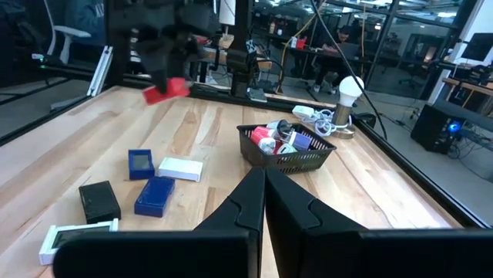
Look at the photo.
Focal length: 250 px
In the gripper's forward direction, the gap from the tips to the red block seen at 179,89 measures 29.7 centimetres.
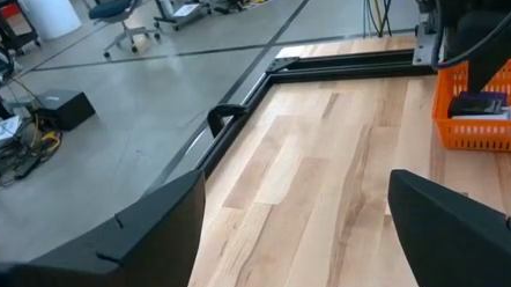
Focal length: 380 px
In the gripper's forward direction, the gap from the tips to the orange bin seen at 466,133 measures 33.4 centimetres.
